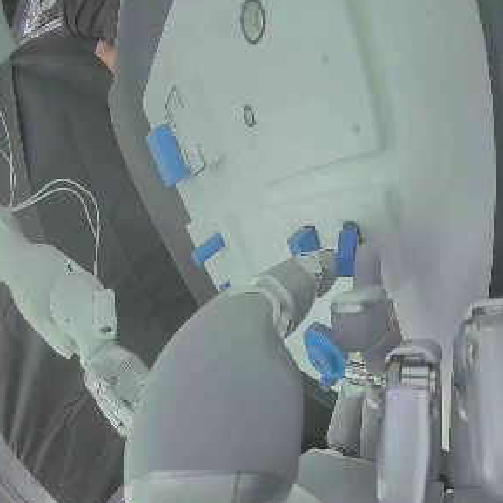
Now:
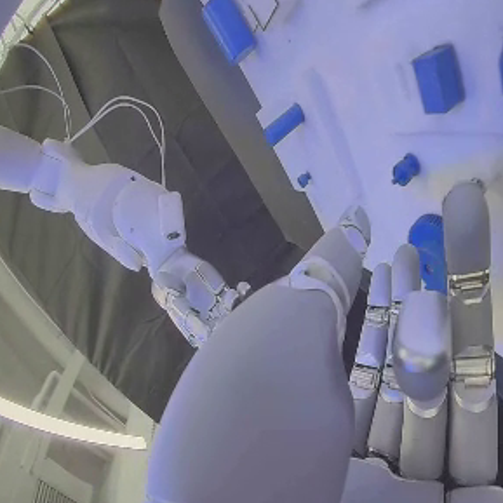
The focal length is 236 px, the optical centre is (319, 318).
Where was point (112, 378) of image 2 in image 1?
[29, 464]
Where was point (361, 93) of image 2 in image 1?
[264, 238]
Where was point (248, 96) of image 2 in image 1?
[180, 210]
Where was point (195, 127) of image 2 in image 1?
[127, 210]
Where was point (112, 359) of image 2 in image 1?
[29, 443]
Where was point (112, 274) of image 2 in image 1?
[32, 352]
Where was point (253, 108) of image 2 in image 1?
[184, 220]
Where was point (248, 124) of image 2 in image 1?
[179, 229]
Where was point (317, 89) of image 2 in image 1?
[234, 226]
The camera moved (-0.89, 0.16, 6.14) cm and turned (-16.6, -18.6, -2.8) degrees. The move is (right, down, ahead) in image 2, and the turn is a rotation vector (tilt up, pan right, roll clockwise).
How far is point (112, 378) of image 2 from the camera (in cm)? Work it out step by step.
Match in image 1: (29, 464)
Lens distortion: too large to triangulate
Depth ≈ 102.9 cm
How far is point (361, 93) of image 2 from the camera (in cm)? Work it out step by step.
Match in image 1: (264, 238)
Lens distortion: too large to triangulate
Depth ≈ 13.4 cm
